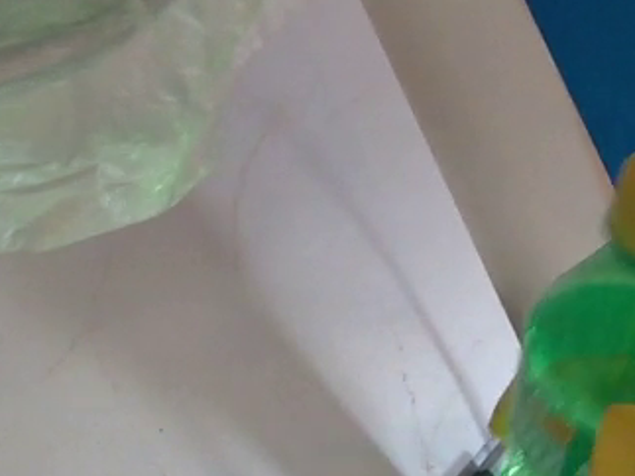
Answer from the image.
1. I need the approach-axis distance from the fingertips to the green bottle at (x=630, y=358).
7.8 centimetres
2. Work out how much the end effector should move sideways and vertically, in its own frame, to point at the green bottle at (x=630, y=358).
right by 8.6 centimetres; down by 5.1 centimetres
